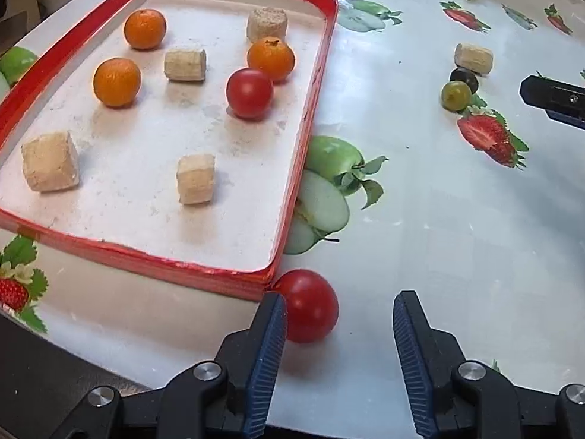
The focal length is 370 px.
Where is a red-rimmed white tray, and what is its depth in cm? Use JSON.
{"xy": [124, 218], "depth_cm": 17.1}
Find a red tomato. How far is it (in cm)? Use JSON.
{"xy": [305, 290], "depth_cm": 14.8}
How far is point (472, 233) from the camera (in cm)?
22.5
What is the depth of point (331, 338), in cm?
16.7
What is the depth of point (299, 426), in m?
0.14
